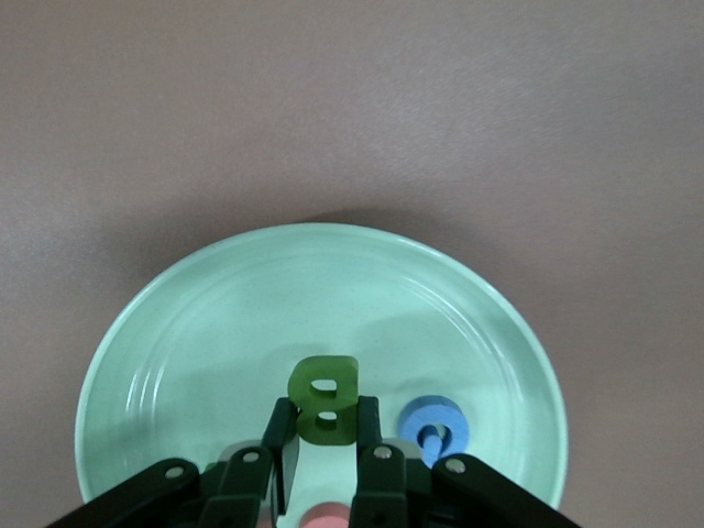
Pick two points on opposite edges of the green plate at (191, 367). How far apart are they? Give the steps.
Physical size ≈ 17.7 cm
Opposite edges: (92, 360), (550, 366)
Size in the image = √((550 - 92)² + (366 - 360)²) = 458 px
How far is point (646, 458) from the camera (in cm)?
19.9
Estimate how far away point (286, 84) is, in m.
0.168
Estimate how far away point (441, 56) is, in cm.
16.6
